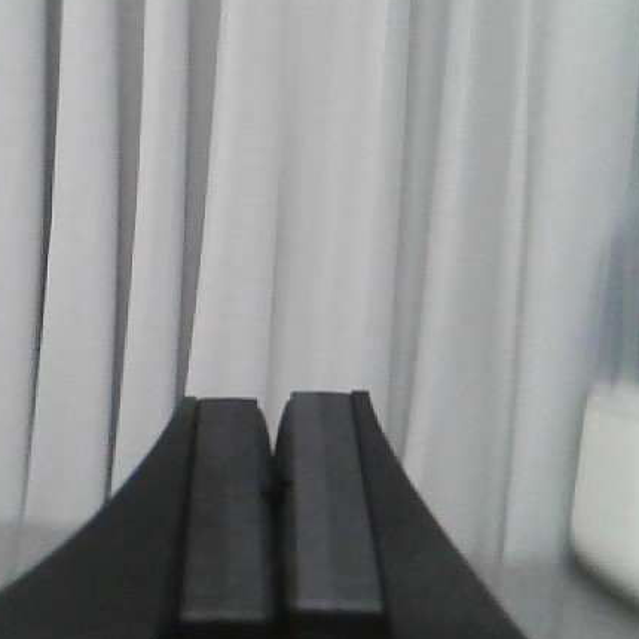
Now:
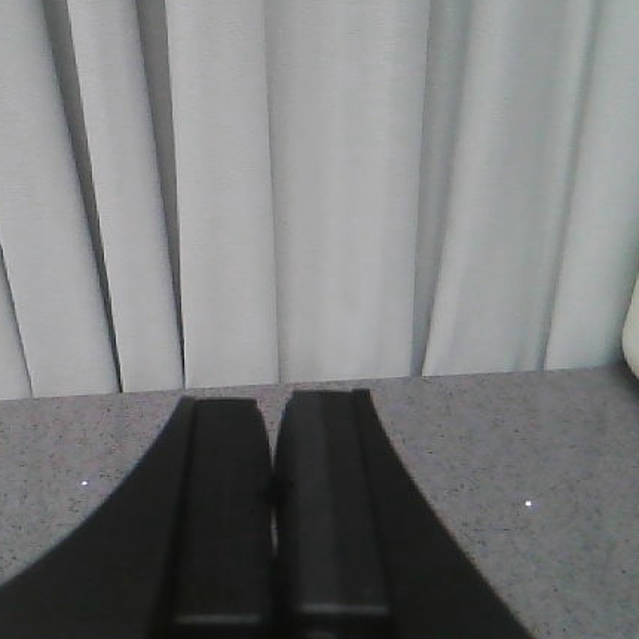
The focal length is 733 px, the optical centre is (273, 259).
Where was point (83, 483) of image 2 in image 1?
hidden
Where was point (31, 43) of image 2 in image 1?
[107, 171]
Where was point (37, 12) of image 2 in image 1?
[116, 151]
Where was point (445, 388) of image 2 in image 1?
hidden
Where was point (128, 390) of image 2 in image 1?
hidden
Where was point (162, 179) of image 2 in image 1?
[188, 288]
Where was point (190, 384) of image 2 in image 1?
hidden
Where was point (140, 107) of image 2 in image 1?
[180, 227]
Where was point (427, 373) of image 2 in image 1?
hidden
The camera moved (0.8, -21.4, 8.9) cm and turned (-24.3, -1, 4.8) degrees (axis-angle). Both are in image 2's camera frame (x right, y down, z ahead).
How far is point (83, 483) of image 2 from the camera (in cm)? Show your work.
In image 1: hidden, so can't triangulate
Depth: about 59.2 cm
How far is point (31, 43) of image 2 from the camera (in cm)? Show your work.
In image 1: (107, 171)
Lens distortion: small
Corrected for the turn = (107, 171) rotated by (24.3, 1, -4.8) degrees = (74, -165)
Disparity in y = -165 - 43 = -208 px
Pixels from centre = -165 - 259 = -424 px
Depth = (focal length * move down - pixels from centre * move ahead) / disparity = (733 * (-21.4) - (-424) * 8.9) / (-208) = (-15686.2 - (-3773.6)) / (-208) = -11912.6 / (-208) = 57.3 cm
